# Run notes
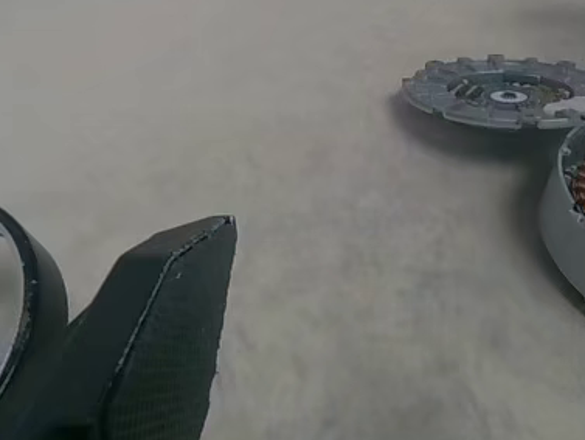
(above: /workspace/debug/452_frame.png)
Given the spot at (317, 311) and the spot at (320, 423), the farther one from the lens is the spot at (317, 311).
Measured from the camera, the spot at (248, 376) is 15 cm away.
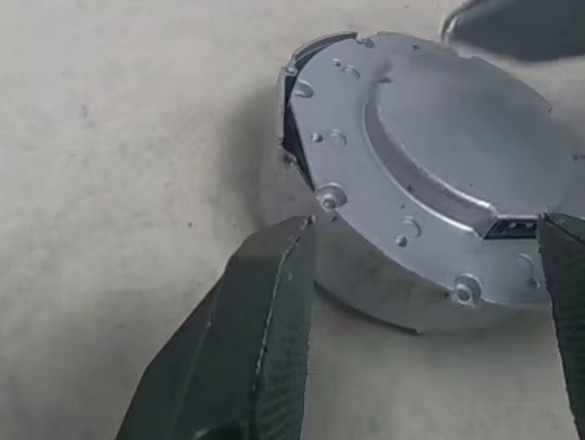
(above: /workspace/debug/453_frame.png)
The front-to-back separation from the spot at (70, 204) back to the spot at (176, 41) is 5 cm.
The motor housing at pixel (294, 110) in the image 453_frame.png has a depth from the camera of 15 cm.
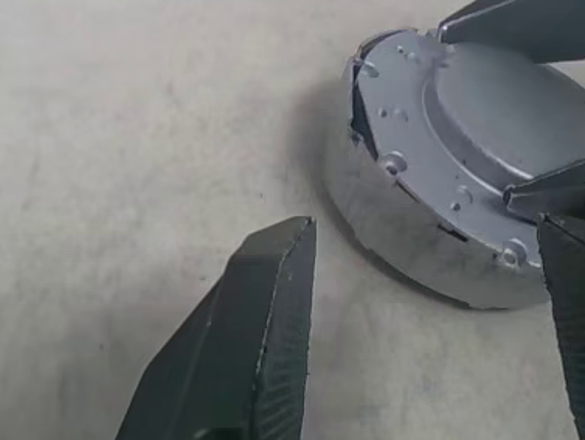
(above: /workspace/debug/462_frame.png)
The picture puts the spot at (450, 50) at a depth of 17 cm.
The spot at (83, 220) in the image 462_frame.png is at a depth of 15 cm.
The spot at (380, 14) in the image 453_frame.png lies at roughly 25 cm from the camera.
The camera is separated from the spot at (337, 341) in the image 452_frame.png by 16 cm.
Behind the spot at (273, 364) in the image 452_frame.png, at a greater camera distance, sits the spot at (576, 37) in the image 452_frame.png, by 12 cm.
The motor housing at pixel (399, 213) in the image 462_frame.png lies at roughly 14 cm from the camera.
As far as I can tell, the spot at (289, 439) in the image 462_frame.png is 8 cm from the camera.
